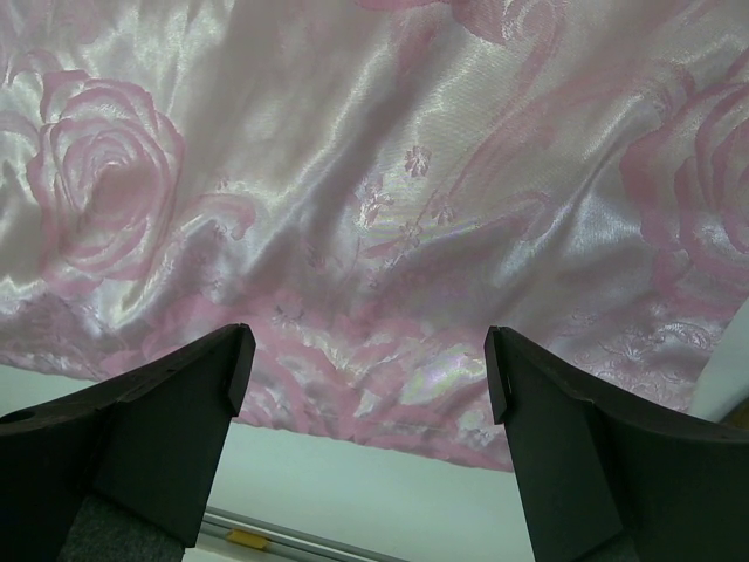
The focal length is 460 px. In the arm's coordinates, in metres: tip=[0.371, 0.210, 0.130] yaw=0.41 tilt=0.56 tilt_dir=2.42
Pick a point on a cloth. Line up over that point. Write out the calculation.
Cloth: at (368, 180)
Spot straight below the gripper: (421, 251)
Offset right in the image ≈ -0.028 m
Offset up in the image ≈ 0.034 m
Image right, in the arm's axes = (cos(yaw), sin(yaw)) = (cos(0.41), sin(0.41)) = (0.917, 0.399)
Image up, in the arm's axes = (-sin(yaw), cos(yaw)) = (-0.399, 0.917)
Move = offset right × image right + offset up × image up = -0.028 × (0.917, 0.399) + 0.034 × (-0.399, 0.917) = (-0.039, 0.020) m
Goal = tip + move = (0.371, 0.210) + (-0.039, 0.020) = (0.332, 0.230) m
Distance to move = √((-0.039)² + 0.020²) = 0.044 m
Lined up to begin with (within 0.02 m)? 0.044 ≥ 0.02, so no
